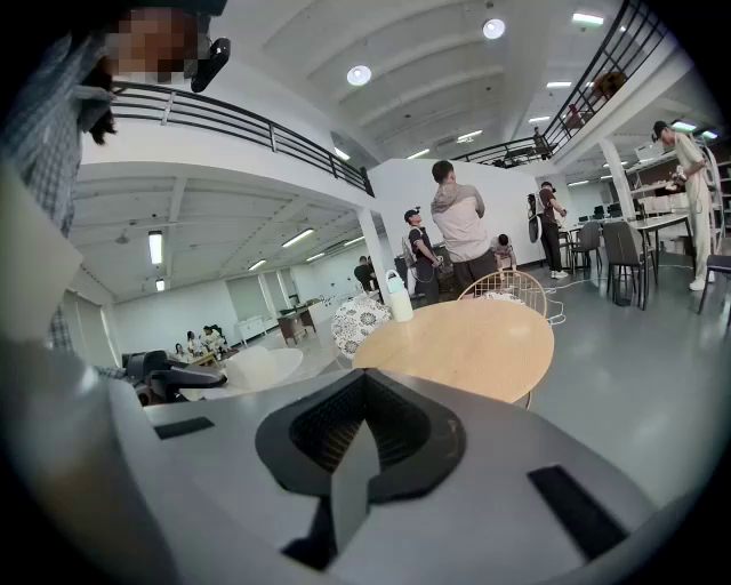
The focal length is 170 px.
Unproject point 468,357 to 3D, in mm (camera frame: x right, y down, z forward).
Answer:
(239, 163, 349)

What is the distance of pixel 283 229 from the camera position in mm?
3910

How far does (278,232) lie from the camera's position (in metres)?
3.942

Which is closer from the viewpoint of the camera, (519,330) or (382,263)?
(519,330)

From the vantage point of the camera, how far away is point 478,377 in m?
0.278

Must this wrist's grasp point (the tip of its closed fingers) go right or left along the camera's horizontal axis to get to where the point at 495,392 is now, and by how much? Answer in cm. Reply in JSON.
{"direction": "right", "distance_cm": 22.6}

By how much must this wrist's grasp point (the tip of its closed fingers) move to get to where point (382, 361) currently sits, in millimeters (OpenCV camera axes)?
(54, 154, 347)

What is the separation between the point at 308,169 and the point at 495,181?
381.2cm

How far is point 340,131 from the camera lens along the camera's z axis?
3702mm

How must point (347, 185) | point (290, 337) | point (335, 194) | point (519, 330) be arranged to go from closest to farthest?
point (519, 330) < point (335, 194) < point (347, 185) < point (290, 337)

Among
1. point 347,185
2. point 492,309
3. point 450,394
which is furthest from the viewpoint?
point 347,185

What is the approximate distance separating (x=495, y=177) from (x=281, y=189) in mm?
4238

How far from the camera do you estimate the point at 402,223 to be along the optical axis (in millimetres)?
4163

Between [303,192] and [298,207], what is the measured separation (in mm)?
761

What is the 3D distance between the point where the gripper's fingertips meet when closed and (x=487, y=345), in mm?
405

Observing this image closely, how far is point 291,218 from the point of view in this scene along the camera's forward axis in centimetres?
362.0

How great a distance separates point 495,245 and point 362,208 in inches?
119.40

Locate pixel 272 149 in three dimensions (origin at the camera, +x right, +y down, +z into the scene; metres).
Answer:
(-1.344, -1.997, 1.942)

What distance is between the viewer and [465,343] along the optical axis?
0.406 m

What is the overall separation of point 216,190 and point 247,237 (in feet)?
6.078

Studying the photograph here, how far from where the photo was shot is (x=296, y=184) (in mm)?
2137

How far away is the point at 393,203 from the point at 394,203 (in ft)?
0.110

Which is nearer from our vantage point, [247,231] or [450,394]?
[450,394]

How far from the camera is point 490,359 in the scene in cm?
31.1

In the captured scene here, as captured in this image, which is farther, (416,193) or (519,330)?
(416,193)

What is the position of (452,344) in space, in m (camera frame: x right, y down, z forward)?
(0.235, 0.155, 0.424)

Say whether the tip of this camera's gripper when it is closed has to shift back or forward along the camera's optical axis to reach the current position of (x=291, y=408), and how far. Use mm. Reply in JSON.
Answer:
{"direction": "back", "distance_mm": 46}
